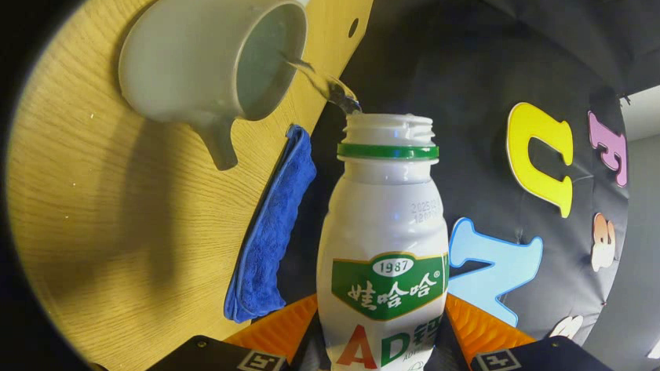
pixel (513, 256) behind the folded blue cloth at (271, 228) (depth): 0.059 meters
estimated depth of pixel (395, 236): 0.080 meters
pixel (513, 168) depth: 0.477 meters
distance camera to pixel (447, 321): 0.093 meters
estimated depth of pixel (439, 87): 0.536 meters
pixel (526, 55) distance from viewpoint: 0.459 meters
dist pixel (395, 236) to the folded blue cloth at (271, 228): 0.324 meters
depth at pixel (421, 107): 0.555 meters
